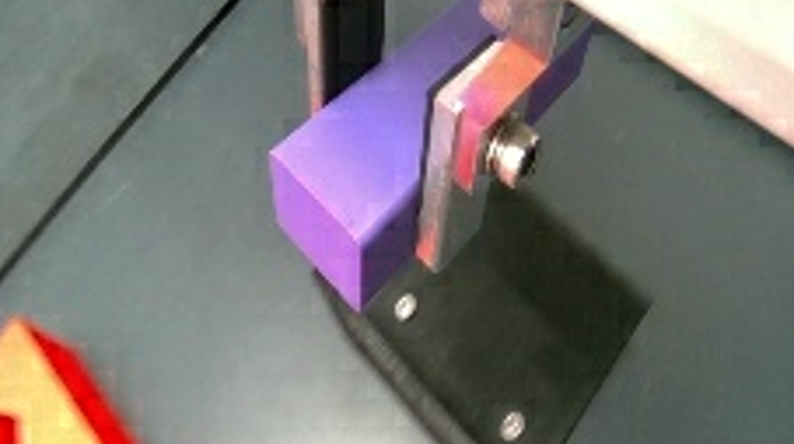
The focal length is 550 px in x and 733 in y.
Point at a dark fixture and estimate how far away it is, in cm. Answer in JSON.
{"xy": [501, 365], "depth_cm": 29.5}
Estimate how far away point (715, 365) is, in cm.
28.1
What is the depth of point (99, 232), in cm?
38.0
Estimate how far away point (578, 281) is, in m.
0.28
